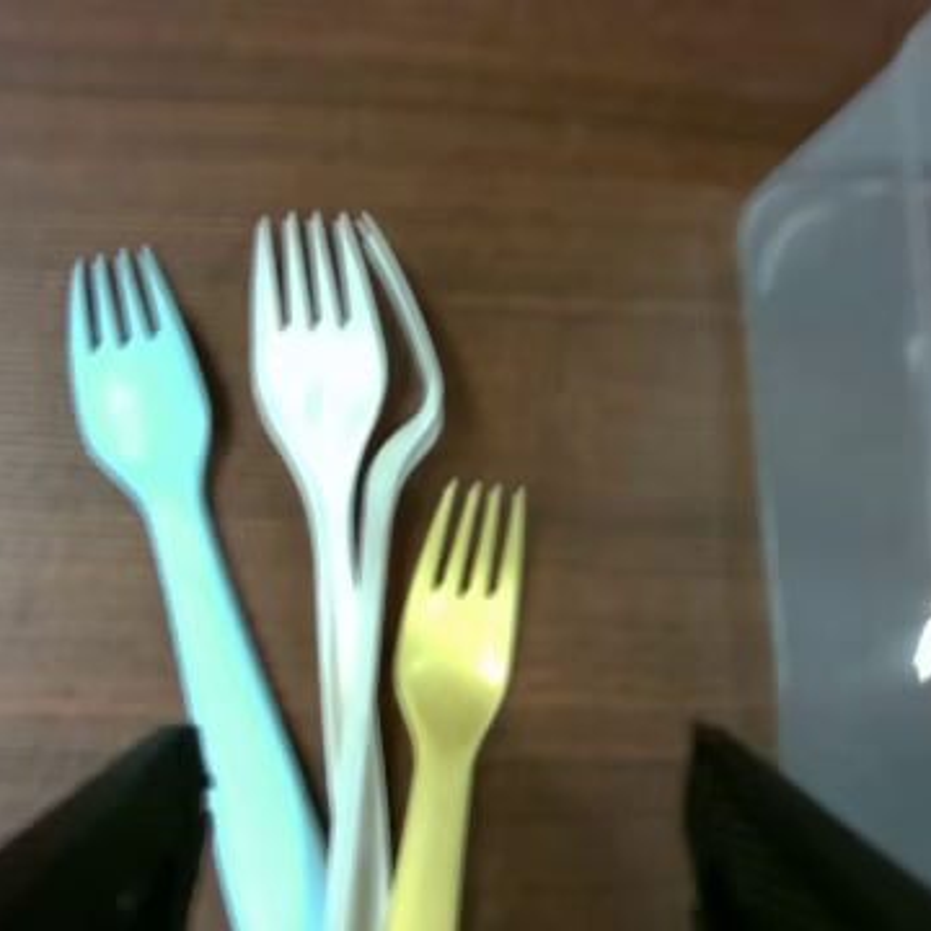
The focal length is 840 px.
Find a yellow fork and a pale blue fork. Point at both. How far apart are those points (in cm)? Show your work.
Yellow fork: pixel (456, 645), depth: about 18.5 cm
Pale blue fork: pixel (133, 365), depth: about 17.5 cm
Offset in the image plane: about 9.1 cm
Depth offset = 18.5 - 17.5 = 1.0 cm
Total distance = sqrt(offset in the image plane^2 + depth offset^2) = sqrt(9.1^2 + 1.0^2) = 9.2 cm
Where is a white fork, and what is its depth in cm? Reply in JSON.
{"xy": [319, 347], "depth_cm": 17.6}
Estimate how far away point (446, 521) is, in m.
0.19
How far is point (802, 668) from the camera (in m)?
0.20
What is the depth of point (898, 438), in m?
0.21
